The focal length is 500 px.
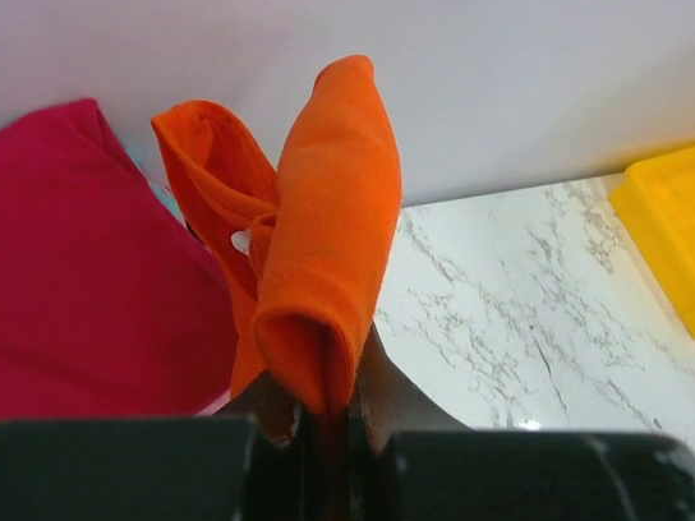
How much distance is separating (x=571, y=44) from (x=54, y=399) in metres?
0.453

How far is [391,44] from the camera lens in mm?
345

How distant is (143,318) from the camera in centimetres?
29.8

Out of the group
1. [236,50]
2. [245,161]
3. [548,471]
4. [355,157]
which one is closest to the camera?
[548,471]

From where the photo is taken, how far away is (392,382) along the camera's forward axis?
0.303 feet

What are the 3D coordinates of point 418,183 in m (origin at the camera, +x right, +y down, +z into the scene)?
(0.080, -0.087, 0.567)

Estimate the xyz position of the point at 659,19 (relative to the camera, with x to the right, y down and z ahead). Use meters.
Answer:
(0.261, -0.201, 0.418)

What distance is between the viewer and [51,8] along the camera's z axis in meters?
0.245

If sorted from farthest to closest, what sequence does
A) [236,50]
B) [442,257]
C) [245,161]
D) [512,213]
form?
[512,213] > [442,257] > [236,50] > [245,161]

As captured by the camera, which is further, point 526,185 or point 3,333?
point 526,185

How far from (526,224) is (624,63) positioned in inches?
8.77

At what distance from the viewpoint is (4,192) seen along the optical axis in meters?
0.285

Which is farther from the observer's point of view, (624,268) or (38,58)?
(624,268)

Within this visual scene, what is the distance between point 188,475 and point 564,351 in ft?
2.008

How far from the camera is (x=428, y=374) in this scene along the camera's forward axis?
0.524m

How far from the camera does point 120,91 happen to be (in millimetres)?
309

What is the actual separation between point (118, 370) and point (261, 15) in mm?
222

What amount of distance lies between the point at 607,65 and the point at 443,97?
165 mm

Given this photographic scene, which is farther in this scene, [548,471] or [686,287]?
[686,287]

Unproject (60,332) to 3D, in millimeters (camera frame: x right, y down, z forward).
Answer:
(-164, 41, 282)

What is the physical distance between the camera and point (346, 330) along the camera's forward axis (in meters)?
0.097

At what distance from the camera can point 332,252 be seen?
10.6 cm

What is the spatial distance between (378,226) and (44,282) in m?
0.246
